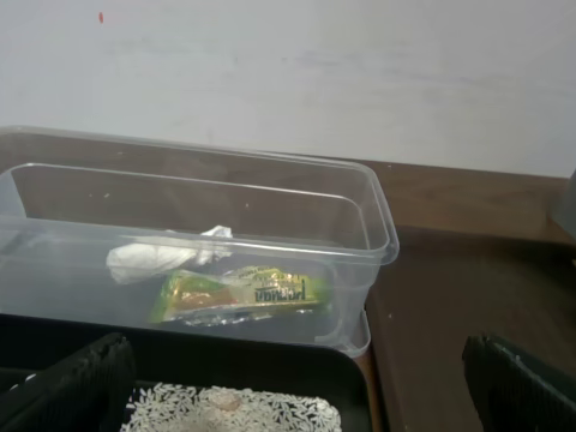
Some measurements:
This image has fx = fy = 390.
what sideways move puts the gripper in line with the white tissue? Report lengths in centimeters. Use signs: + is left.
10.2
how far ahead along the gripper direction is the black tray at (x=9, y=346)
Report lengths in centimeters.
11.1
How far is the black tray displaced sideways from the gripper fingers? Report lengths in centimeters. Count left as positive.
18.2
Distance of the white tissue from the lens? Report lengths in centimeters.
25.0
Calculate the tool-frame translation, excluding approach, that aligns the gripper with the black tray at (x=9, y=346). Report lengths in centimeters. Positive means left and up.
[18.2, -10.8]
